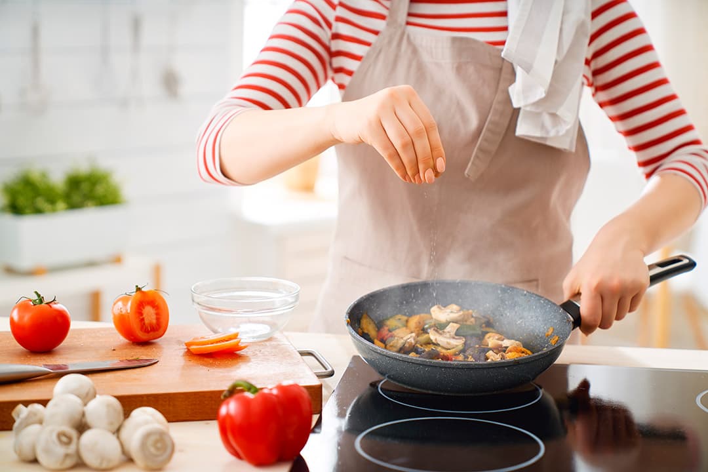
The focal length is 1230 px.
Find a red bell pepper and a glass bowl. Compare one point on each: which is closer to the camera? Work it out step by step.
Red bell pepper: at (265, 421), depth ~ 120.5 cm
Glass bowl: at (246, 305), depth ~ 153.3 cm
Depths: 120.5 < 153.3
Closer to the camera: red bell pepper
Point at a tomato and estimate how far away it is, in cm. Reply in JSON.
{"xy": [40, 323], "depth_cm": 142.5}
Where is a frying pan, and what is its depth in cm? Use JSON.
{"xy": [504, 317], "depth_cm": 155.0}
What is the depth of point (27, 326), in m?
1.422
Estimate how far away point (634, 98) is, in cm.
170.8
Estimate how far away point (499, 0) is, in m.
1.705
